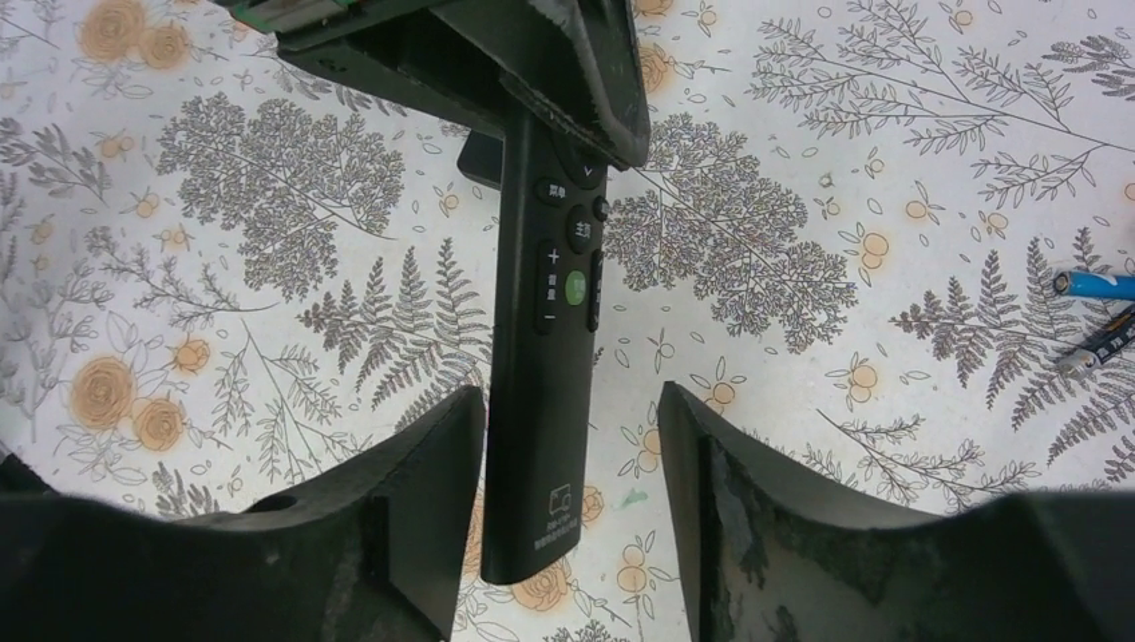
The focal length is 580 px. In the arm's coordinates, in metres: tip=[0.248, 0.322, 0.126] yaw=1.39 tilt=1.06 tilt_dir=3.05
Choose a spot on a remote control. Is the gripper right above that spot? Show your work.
Remote control: pixel (553, 181)
Where the gripper would land: (569, 398)
Error right in the image ≈ 0.000 m
Error up in the image ≈ 0.049 m
Image right, in the arm's axes = (cos(yaw), sin(yaw)) = (cos(1.39), sin(1.39)) = (0.180, 0.984)
Image up, in the arm's axes = (-sin(yaw), cos(yaw)) = (-0.984, 0.180)
Move = error right · image right + error up · image up = 0.000 · (0.180, 0.984) + 0.049 · (-0.984, 0.180) = (-0.048, 0.009) m
Goal = tip + move = (0.248, 0.322) + (-0.048, 0.009) = (0.200, 0.331) m
Length of the move = √((-0.048)² + 0.009²) = 0.049 m
Lined up (within 0.02 m)? 0.049 ≥ 0.02, so no
